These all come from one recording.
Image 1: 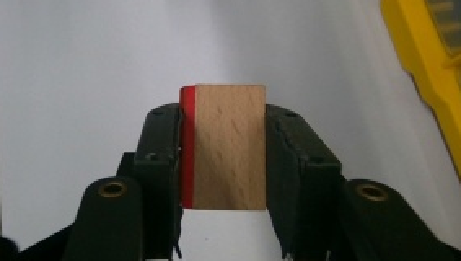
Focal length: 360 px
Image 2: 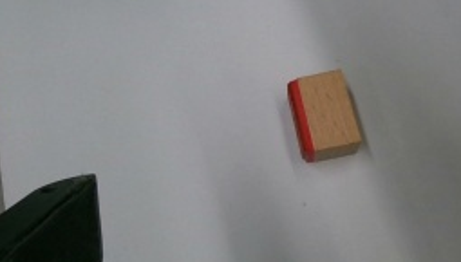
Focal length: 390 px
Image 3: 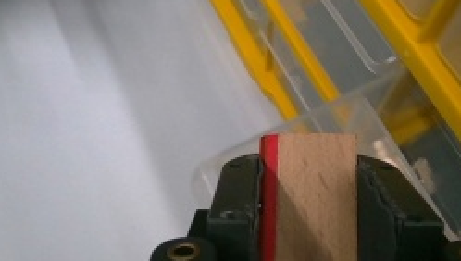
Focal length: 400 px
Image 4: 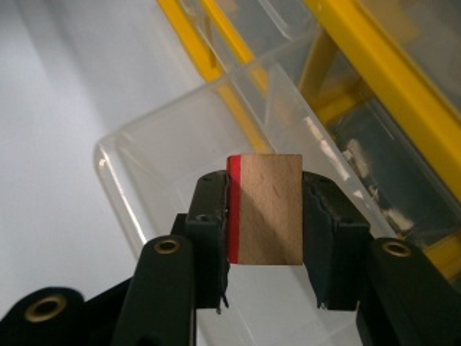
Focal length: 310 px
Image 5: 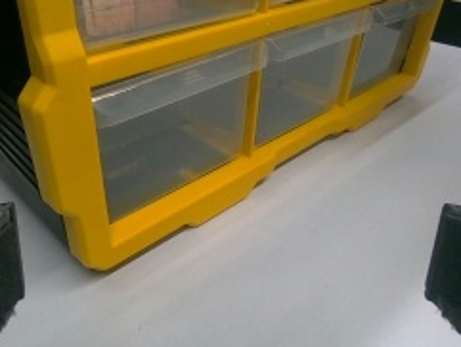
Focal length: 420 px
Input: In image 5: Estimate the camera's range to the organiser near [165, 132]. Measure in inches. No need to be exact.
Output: Approximately 9 inches
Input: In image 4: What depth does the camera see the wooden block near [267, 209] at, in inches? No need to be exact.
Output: Approximately 3 inches
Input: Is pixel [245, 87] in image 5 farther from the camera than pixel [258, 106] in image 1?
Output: Yes
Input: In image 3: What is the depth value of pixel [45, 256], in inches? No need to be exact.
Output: Approximately 14 inches
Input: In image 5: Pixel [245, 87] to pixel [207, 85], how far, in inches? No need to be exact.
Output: Approximately 2 inches
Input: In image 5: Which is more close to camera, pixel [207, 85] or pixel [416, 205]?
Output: Pixel [207, 85]
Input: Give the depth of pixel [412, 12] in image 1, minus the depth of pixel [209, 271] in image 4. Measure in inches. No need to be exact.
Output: 7 inches
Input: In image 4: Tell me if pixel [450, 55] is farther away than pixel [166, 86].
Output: No
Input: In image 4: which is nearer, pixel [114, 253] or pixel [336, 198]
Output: Pixel [336, 198]
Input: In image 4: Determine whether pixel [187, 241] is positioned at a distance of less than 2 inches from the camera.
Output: No
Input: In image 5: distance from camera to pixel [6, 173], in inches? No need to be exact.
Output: Approximately 10 inches
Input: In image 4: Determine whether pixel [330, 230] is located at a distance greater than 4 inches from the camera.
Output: No
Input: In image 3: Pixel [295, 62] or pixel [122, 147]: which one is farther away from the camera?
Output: Pixel [122, 147]
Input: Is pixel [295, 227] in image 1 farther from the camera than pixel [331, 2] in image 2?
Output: No
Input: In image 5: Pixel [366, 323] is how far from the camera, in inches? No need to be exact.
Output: Approximately 9 inches
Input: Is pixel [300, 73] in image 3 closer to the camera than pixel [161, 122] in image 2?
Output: No
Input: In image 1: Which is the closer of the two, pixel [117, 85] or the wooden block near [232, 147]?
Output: The wooden block near [232, 147]
